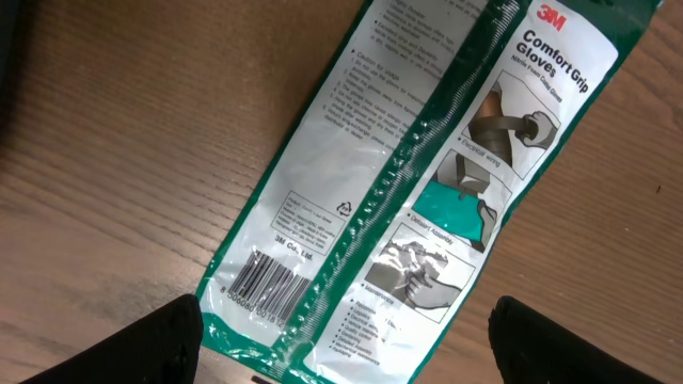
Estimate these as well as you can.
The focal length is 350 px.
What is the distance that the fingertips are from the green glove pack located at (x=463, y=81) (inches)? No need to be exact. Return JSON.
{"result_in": 5}
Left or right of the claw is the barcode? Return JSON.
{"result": "left"}
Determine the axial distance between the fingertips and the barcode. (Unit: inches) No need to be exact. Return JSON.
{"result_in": 3}
